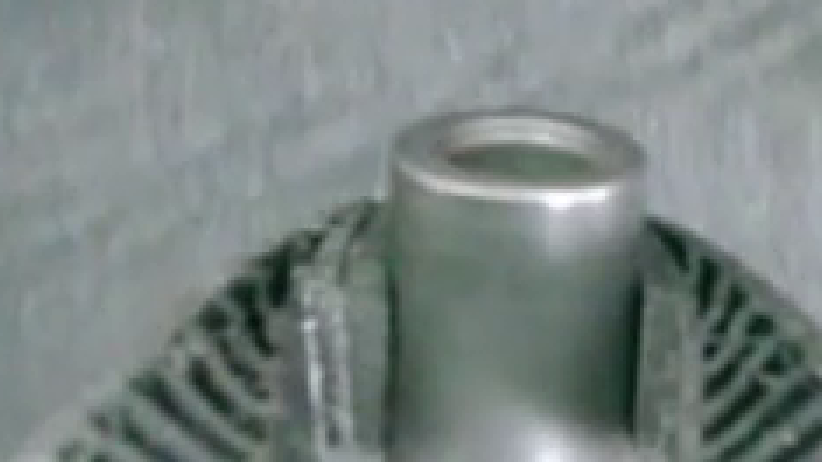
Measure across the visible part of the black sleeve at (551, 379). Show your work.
Real size ≈ 1.9 cm
Edges: (395, 378), (636, 381)
Apparent size = √((636 - 395)² + (381 - 378)²) = 241 px
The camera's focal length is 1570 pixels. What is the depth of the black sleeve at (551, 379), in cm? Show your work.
Depth = focal length × real size / apparent size = 1570 × 1.9 / 241 = 12.4 cm
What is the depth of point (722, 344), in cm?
11.2
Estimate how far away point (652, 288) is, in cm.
12.1
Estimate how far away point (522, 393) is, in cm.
11.7
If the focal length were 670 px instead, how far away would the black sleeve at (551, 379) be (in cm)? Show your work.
Depth = focal length × real size / apparent size = 670 × 1.9 / 241 = 5.3 cm
